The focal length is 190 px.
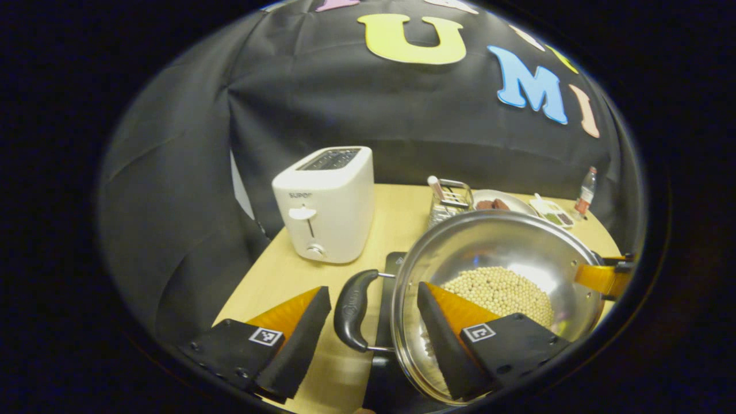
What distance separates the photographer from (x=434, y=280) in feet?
0.654

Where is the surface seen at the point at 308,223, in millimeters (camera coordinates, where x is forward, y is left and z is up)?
(245, 82, -21)

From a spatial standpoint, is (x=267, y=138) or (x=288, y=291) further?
(x=267, y=138)

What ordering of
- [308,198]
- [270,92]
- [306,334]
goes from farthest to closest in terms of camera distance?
[270,92]
[308,198]
[306,334]

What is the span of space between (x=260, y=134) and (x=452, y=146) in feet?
2.069

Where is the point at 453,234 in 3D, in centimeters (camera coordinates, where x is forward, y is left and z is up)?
(20.4, -10.5, -3.3)

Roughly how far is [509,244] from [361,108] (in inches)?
20.07

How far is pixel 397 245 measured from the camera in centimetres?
35.3

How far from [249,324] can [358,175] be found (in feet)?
0.791

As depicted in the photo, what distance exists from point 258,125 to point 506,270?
0.774 m

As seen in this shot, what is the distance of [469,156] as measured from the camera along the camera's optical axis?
48.7cm

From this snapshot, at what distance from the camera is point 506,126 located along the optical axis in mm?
399

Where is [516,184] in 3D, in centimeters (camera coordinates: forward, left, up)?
(49.4, -53.3, 10.4)

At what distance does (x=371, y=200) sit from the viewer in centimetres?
39.7

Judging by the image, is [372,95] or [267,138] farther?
[267,138]

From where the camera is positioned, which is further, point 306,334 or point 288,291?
point 288,291

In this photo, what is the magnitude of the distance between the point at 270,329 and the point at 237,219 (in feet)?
2.094

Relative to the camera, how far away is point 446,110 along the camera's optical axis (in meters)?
0.421

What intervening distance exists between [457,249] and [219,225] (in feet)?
2.163

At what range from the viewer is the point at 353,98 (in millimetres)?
430

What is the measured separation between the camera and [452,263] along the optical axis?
21.1cm

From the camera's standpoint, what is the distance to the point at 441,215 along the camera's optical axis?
0.321 meters

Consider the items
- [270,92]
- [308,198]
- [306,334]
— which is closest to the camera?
[306,334]
